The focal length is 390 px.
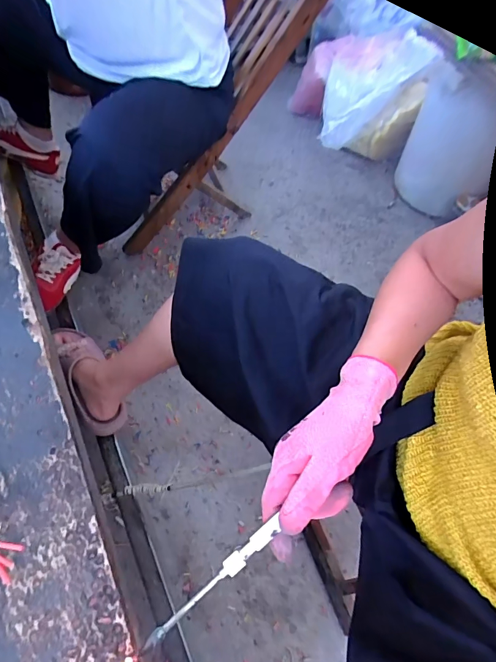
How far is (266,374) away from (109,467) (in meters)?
0.403

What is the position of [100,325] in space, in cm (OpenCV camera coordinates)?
(-39.6, -1.4, 104.9)

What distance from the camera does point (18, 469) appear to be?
1.153ft

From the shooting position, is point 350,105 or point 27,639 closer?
point 27,639

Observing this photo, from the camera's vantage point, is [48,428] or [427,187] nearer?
[48,428]

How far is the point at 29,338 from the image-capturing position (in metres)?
0.416

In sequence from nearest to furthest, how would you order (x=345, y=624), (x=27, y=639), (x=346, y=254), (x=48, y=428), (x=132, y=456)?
(x=27, y=639) < (x=48, y=428) < (x=345, y=624) < (x=132, y=456) < (x=346, y=254)

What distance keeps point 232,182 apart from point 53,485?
124.3cm

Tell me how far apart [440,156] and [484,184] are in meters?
0.170

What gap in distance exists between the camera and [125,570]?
760mm

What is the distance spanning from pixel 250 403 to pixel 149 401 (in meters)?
0.426

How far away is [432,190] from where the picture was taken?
4.071 feet

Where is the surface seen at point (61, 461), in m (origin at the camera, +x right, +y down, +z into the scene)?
(-0.169, 0.119, 0.356)

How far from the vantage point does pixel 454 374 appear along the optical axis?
0.388 metres

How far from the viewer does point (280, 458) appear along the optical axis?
304 mm

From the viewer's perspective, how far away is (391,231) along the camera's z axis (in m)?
1.275

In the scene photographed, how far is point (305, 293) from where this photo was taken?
50.1cm

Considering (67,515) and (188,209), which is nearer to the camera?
(67,515)

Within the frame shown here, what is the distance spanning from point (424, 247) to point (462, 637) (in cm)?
35.4

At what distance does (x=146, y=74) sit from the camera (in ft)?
2.466

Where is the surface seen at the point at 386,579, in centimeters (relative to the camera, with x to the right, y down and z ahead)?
(14.5, 26.1, 41.1)

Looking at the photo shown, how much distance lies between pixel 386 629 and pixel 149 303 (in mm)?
906

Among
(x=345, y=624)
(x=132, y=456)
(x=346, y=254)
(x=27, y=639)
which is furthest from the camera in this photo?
(x=346, y=254)
